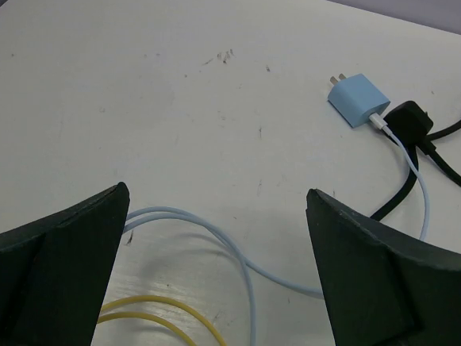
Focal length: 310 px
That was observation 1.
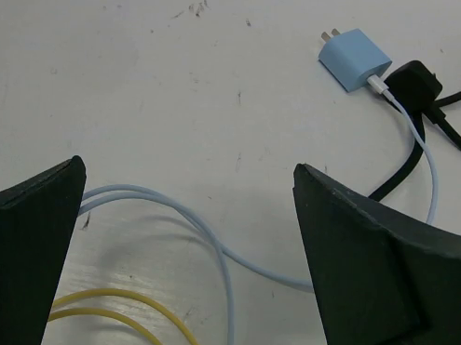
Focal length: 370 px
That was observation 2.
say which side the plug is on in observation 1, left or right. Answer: Right
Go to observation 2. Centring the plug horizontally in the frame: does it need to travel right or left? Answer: Left
